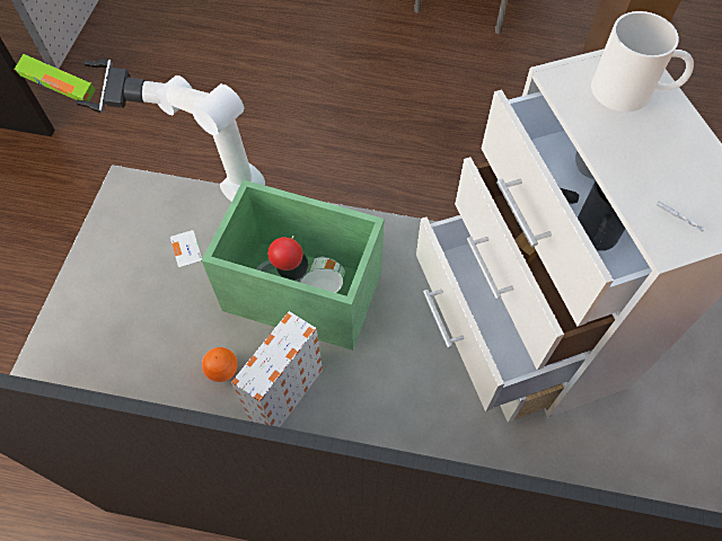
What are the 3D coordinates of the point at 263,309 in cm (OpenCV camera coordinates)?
(-20.0, 8.0, 142.9)

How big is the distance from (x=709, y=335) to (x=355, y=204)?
1.43m

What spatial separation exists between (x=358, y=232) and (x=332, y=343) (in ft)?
0.80

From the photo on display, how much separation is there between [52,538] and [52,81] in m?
1.29

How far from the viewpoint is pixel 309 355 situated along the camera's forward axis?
1309 mm

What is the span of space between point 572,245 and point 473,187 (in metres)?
0.27

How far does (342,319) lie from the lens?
1344 millimetres

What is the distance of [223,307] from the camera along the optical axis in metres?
1.49

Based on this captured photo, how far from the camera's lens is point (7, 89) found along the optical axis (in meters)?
2.56

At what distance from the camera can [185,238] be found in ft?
5.26

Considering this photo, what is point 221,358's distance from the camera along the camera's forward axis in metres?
1.39

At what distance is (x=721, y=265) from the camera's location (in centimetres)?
91.7

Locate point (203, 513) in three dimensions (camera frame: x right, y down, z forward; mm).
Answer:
(-383, 593, 1699)

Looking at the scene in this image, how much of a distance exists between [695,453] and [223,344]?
3.249ft

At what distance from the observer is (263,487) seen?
124.5cm

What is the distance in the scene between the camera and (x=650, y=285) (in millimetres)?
887

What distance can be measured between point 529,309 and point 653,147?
0.985ft

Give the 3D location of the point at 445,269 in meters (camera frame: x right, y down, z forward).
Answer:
(0.150, -0.001, 1.220)
